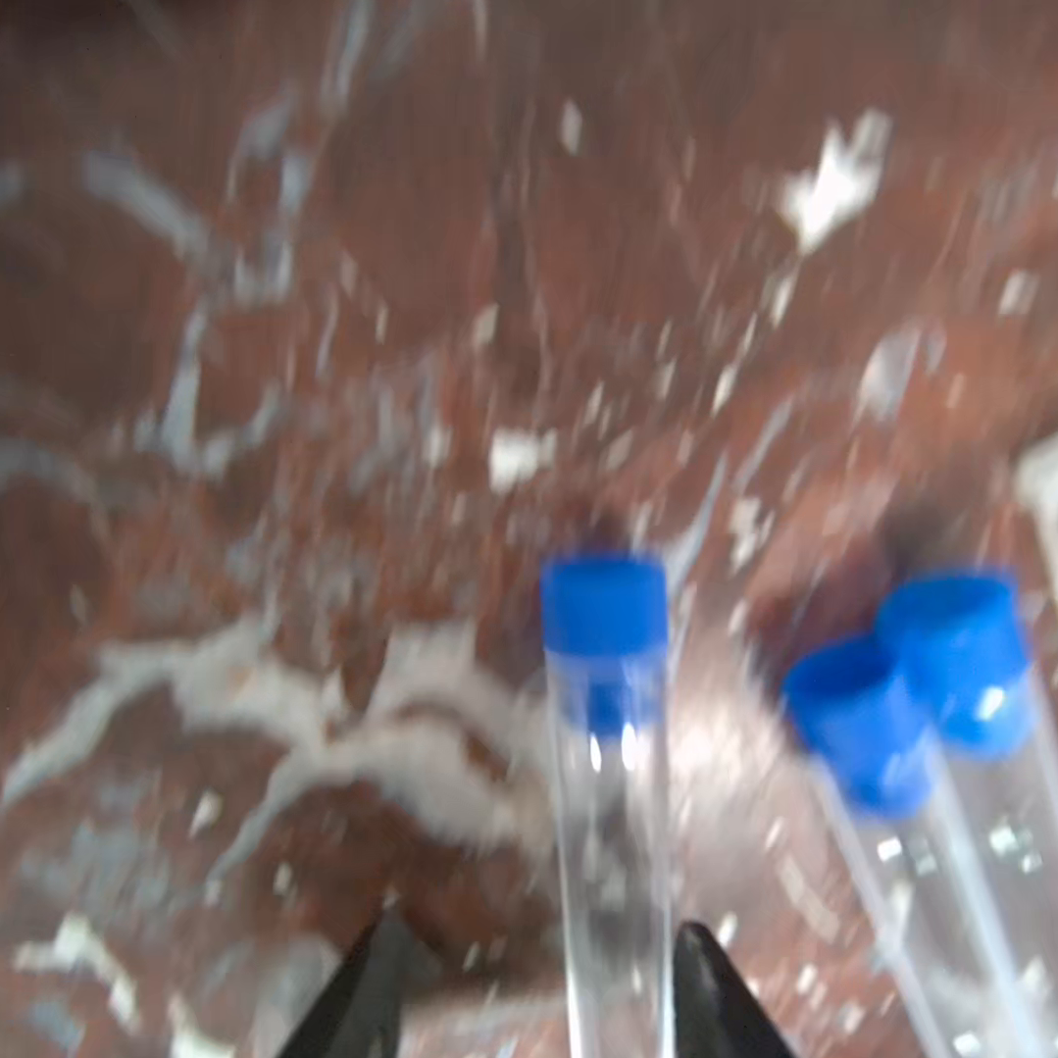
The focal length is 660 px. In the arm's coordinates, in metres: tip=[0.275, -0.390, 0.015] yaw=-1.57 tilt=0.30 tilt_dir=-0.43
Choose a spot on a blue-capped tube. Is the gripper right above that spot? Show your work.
Blue-capped tube: at (601, 594)
Where the gripper would land: (525, 941)
Error right in the image: about 0.009 m
Error up in the image: about 0.051 m
Image right, in the arm's axes = (cos(yaw), sin(yaw)) = (cos(-1.57), sin(-1.57)) = (0.001, -1.000)
Image up, in the arm's axes = (-sin(yaw), cos(yaw)) = (1.000, 0.001)
Move = error right * image right + error up * image up = 0.009 * (0.001, -1.000) + 0.051 * (1.000, 0.001) = (0.051, -0.009) m
New position = tip + move = (0.275, -0.390) + (0.051, -0.009) = (0.326, -0.399) m
Length of the move = sqrt(0.051^2 + (-0.009)^2) = 0.052 m
Lined up (within 0.02 m)? 0.052 >= 0.02, so no
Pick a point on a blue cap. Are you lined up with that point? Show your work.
Blue cap: at (856, 717)
Where the gripper would land: (525, 941)
Error right in the image: about 0.041 m
Error up in the image: about 0.036 m
Image right, in the arm's axes = (cos(yaw), sin(yaw)) = (cos(-1.57), sin(-1.57)) = (0.001, -1.000)
Image up, in the arm's axes = (-sin(yaw), cos(yaw)) = (1.000, 0.001)
Move = error right * image right + error up * image up = 0.041 * (0.001, -1.000) + 0.036 * (1.000, 0.001) = (0.036, -0.041) m
New position = tip + move = (0.275, -0.390) + (0.036, -0.041) = (0.311, -0.431) m
Length of the move = sqrt(0.036^2 + (-0.041)^2) = 0.055 m
Lined up (within 0.02 m)? 0.055 >= 0.02, so no
